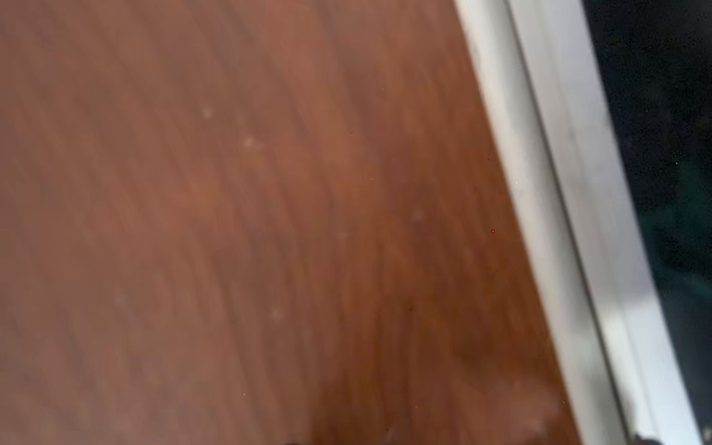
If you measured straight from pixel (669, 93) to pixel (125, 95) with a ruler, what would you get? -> roughly 96 millimetres
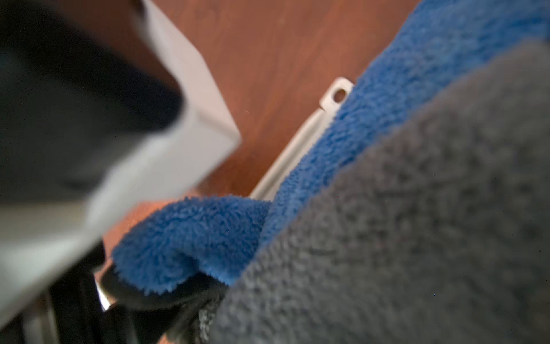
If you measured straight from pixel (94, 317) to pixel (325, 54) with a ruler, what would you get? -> roughly 174 millimetres
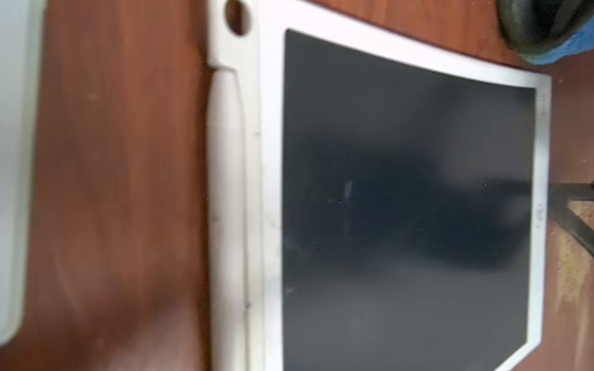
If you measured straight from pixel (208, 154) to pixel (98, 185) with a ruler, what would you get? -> roughly 26 millimetres
